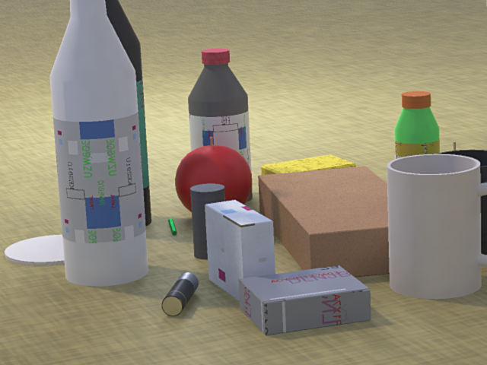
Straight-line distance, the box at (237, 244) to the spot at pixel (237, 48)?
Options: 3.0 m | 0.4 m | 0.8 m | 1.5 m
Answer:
1.5 m
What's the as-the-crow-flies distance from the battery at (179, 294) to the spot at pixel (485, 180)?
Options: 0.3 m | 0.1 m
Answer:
0.3 m
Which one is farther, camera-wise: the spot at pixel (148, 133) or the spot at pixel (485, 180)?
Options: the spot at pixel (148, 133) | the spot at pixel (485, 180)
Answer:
the spot at pixel (148, 133)
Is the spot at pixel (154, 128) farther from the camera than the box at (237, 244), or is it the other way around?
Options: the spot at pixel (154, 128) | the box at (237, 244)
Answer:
the spot at pixel (154, 128)
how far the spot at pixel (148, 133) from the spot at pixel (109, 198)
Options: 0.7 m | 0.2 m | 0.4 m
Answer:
0.7 m
